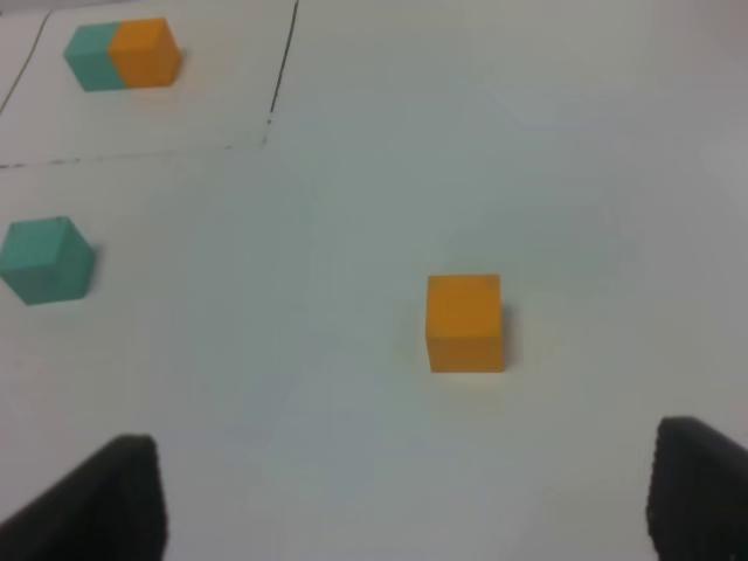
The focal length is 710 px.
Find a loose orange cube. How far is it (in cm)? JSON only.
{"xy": [466, 324], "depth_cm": 38.0}
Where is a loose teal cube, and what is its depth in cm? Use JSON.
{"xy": [46, 261], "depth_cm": 44.6}
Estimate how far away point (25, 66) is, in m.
0.654
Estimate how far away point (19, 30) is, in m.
0.695
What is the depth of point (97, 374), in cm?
43.0
